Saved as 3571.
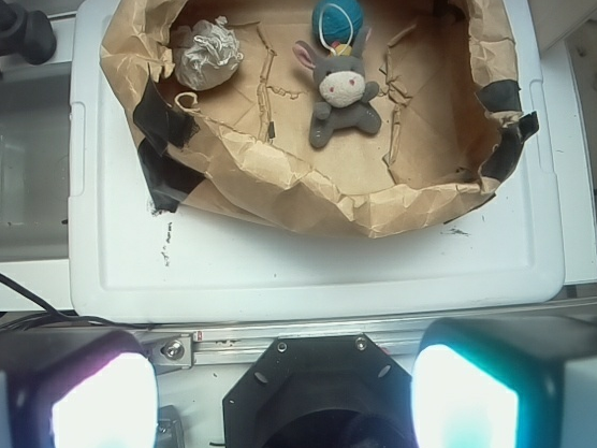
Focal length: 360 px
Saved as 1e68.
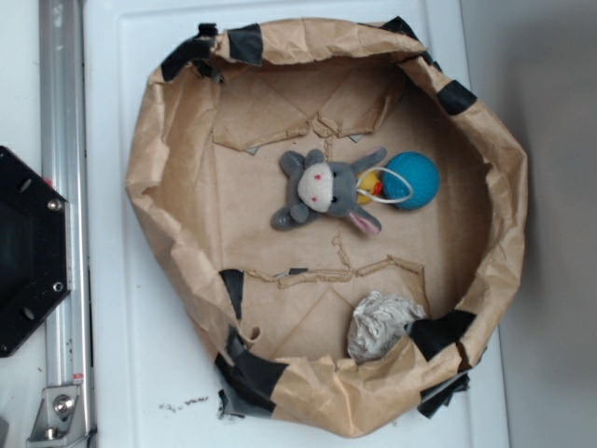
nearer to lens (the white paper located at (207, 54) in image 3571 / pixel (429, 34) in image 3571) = white paper located at (207, 54) in image 3571
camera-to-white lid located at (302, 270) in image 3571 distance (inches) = 11.5
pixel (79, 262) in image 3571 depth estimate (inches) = 11.4
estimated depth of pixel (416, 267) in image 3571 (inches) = 11.6
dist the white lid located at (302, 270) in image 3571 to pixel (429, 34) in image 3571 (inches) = 8.9
